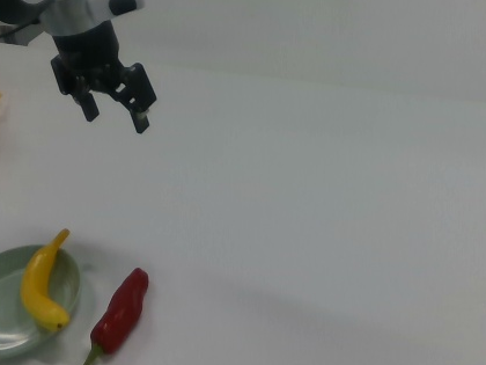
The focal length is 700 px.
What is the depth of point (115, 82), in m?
0.905
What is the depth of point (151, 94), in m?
0.910
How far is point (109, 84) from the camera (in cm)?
90.8
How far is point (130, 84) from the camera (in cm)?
88.5
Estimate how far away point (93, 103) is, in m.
0.991
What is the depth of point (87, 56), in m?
0.868
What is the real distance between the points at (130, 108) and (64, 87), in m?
0.114
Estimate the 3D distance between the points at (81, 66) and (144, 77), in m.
0.079
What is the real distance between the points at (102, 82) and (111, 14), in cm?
9.9
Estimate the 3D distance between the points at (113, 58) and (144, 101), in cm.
6.6
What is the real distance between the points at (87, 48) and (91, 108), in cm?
15.0
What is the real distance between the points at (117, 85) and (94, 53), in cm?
6.5
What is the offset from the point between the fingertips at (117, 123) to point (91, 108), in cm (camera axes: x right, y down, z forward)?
-3.8, -2.1, 1.4
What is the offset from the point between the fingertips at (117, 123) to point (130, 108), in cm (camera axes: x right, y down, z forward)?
2.7, -2.1, -5.9
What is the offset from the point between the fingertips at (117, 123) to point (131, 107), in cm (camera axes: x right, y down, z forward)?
2.9, -2.2, -6.1
